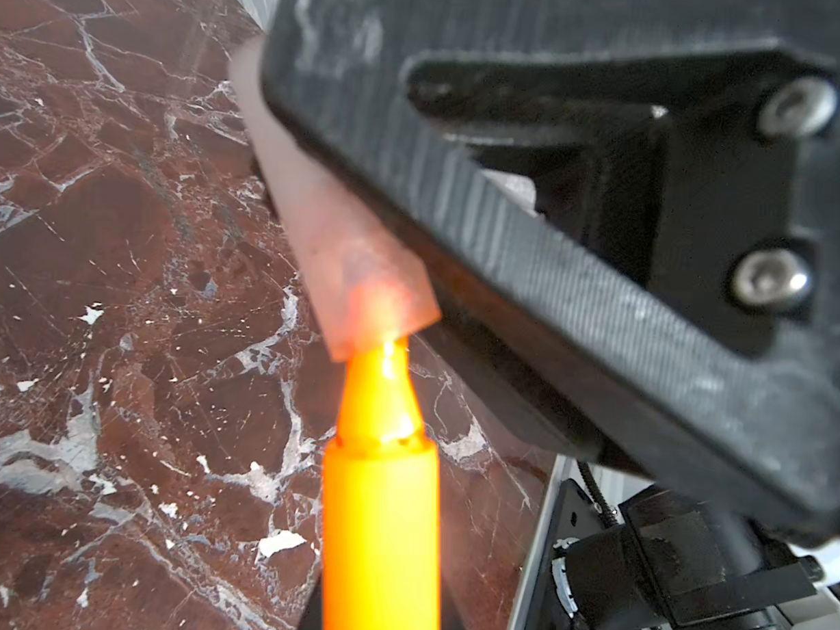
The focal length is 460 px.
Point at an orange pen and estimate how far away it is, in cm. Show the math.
Position in the image: (379, 462)
Edges: (323, 540), (438, 540)
Span in pixels = 438 − 323 = 115 px
Actual span ≈ 1.5 cm
Depth = focal length × actual span / span in pixels = 460 × 1.5 / 115 = 6.0 cm
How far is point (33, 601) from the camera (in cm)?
18.1
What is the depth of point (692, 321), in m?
0.061
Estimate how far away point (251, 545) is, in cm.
24.3
